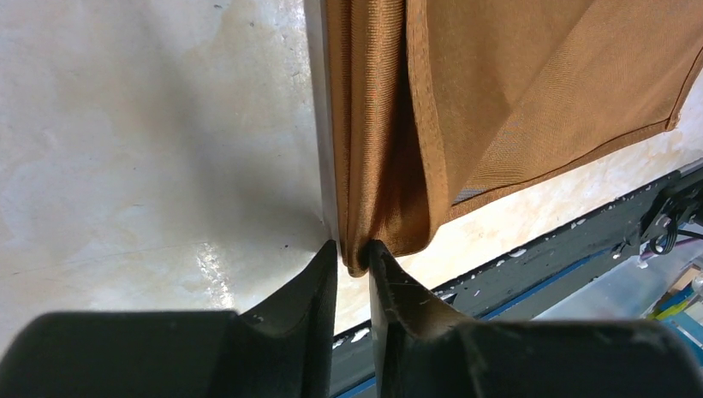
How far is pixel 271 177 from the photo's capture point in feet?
0.385

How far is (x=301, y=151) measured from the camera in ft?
0.386

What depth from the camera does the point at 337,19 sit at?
9.7 centimetres

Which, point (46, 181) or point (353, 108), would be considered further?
point (353, 108)

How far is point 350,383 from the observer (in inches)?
9.14

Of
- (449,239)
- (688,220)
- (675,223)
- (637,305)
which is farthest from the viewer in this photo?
(637,305)

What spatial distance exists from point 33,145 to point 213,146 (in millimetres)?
39

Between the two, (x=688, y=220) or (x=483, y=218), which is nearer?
(x=483, y=218)

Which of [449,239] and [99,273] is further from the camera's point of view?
[449,239]

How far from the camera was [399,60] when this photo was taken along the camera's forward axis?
4.31 inches

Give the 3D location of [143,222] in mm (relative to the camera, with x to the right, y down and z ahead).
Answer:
(-59, 7, 104)

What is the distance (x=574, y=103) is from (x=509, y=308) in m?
0.176

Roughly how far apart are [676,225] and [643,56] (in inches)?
10.15

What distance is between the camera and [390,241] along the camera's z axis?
0.158m

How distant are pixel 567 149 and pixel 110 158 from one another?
205 millimetres

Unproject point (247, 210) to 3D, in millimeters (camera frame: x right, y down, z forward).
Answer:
(-34, 4, 120)

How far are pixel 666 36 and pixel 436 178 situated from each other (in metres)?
0.148

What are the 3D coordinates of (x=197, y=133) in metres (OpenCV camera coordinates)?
(-0.041, -0.017, 0.098)

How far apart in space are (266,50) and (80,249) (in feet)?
0.242

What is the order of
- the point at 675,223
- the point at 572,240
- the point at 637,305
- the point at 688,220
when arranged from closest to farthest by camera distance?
the point at 572,240, the point at 675,223, the point at 688,220, the point at 637,305

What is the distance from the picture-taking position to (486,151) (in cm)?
16.3

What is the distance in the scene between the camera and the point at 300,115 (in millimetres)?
110

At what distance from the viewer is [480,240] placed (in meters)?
0.215
